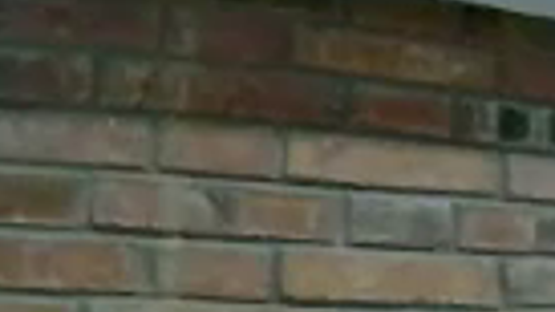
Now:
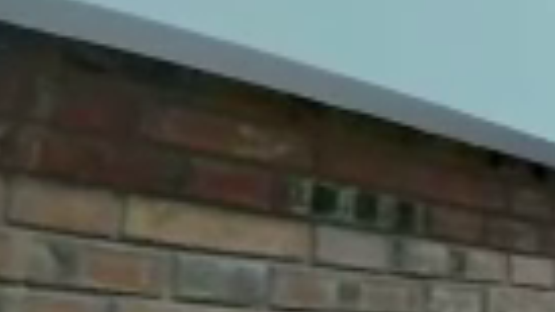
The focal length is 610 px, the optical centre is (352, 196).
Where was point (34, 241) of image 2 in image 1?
[188, 187]
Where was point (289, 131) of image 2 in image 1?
[466, 48]
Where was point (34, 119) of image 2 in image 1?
[179, 57]
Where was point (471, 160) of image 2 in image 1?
out of view
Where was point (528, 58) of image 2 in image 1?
out of view
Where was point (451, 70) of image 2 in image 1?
out of view
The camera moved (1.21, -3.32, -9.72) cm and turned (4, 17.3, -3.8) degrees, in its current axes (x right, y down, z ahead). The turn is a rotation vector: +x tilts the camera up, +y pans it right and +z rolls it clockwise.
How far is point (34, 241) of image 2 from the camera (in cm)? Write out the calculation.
Same point in image 1: (188, 187)
Lens distortion: too large to triangulate
Estimated depth: about 58.7 cm
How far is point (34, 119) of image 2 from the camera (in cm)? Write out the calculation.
Same point in image 1: (179, 57)
Lens distortion: too large to triangulate
Estimated depth: about 60.4 cm
